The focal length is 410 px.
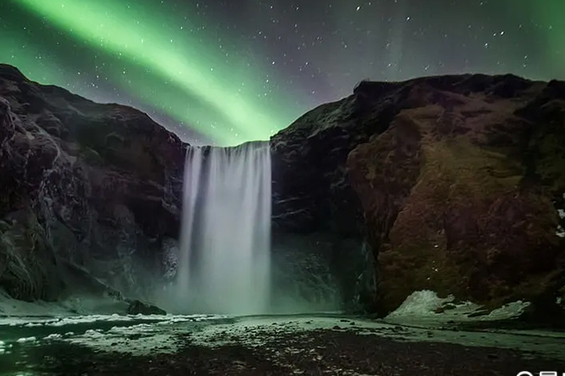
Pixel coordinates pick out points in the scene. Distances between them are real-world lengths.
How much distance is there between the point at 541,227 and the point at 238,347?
2287 centimetres

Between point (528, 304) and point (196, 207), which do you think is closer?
point (528, 304)

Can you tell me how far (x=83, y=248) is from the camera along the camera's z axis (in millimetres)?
46001

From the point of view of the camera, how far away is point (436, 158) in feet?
116

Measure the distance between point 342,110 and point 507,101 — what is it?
66.2ft

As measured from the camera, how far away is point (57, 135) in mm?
48369

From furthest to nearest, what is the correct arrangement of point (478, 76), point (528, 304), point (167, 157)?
point (167, 157), point (478, 76), point (528, 304)

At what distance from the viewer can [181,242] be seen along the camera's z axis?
57.3m

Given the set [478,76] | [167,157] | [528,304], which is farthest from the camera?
[167,157]

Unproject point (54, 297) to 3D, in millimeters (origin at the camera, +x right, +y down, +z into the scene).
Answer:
(-20328, 9743, 36320)

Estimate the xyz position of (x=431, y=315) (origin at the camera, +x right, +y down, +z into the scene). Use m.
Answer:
(8.89, 7.67, 24.88)

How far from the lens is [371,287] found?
38511 mm

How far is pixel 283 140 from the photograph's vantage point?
5866 cm

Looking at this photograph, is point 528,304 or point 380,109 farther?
point 380,109

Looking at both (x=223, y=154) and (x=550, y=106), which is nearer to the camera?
(x=550, y=106)

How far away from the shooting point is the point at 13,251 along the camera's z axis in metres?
34.4

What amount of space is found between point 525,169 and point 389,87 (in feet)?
66.0

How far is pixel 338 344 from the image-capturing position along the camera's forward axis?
44.0 feet

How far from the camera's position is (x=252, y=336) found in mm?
16205

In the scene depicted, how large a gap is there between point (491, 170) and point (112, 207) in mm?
42356

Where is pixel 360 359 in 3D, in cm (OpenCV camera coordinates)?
(194, 428, 1033)

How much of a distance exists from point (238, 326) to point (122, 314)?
18761mm

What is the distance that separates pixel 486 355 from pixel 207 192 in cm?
5012
